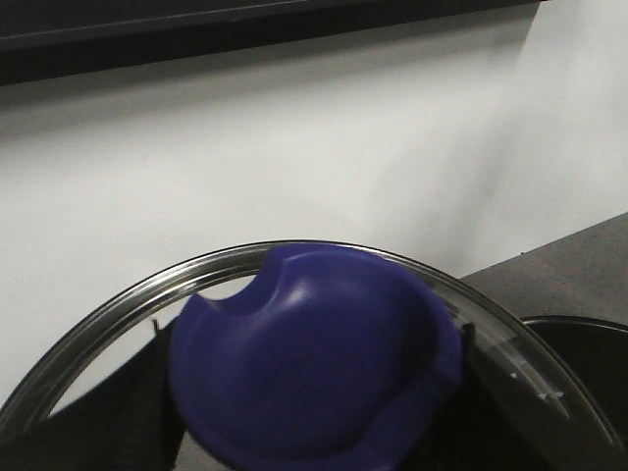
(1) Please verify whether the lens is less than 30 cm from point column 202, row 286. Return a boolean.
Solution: True
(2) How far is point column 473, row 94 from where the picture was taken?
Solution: About 45.6 cm.
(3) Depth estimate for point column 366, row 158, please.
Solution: About 43.3 cm.
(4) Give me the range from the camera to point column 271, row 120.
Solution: About 37.4 cm.
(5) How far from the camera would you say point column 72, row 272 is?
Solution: About 36.0 cm.
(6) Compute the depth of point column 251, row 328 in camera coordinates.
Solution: About 10.8 cm.
